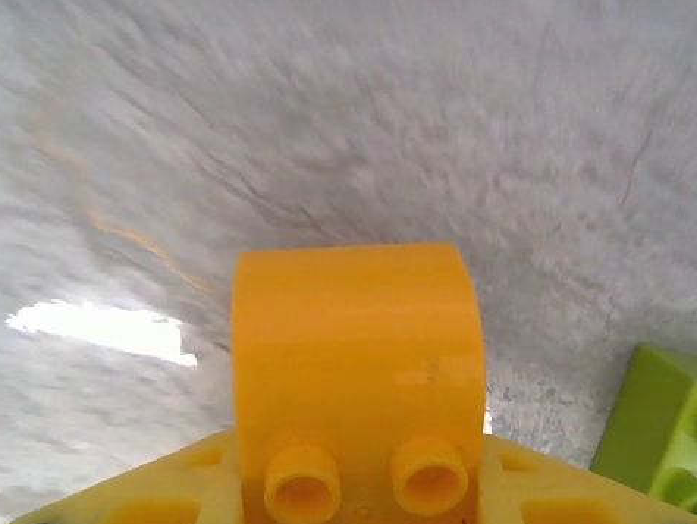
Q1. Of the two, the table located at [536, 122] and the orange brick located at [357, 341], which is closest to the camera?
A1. the orange brick

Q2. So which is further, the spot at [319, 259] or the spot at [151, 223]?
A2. the spot at [151, 223]

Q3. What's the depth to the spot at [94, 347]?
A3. approx. 114 millimeters

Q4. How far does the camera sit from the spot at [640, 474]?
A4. approx. 112 millimeters

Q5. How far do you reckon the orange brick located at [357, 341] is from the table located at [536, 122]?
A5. approx. 63 millimeters

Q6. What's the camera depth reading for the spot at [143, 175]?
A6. approx. 107 millimeters

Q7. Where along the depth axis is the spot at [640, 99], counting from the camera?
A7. approx. 111 millimeters

